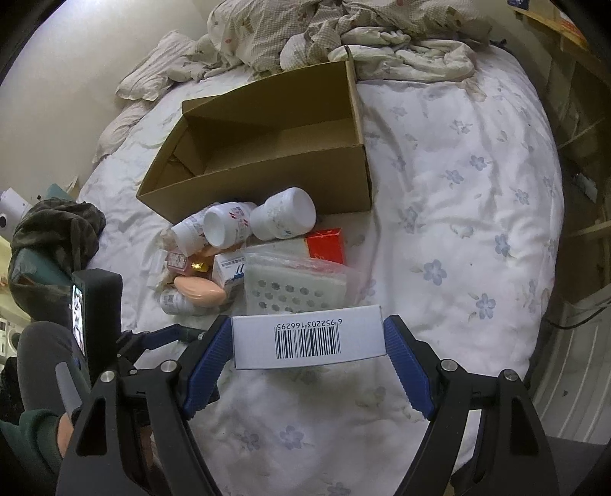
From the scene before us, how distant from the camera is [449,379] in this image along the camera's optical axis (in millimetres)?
63

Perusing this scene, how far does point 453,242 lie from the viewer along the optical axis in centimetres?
19.7

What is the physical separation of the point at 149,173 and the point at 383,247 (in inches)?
12.54

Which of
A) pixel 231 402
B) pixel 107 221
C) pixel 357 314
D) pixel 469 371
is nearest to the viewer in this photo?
pixel 357 314

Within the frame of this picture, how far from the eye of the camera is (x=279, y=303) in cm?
20.0

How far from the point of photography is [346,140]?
0.989 feet

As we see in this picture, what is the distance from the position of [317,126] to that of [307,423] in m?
0.385

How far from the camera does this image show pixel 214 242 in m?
0.198

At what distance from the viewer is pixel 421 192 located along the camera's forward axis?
0.768 ft

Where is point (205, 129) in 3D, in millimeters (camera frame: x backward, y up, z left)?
(-344, 221, 180)

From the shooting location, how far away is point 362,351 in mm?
102

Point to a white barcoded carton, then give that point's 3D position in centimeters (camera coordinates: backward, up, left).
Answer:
(307, 336), at (-10.5, -3.8, 0.0)

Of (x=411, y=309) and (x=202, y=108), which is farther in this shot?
(x=202, y=108)

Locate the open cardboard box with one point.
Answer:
[267, 183]

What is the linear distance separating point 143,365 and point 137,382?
0.847 feet

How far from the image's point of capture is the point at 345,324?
0.356 feet

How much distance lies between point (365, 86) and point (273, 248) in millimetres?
356

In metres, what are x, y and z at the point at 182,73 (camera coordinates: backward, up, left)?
(-0.877, 1.005, 0.694)

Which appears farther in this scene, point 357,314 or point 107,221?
point 107,221
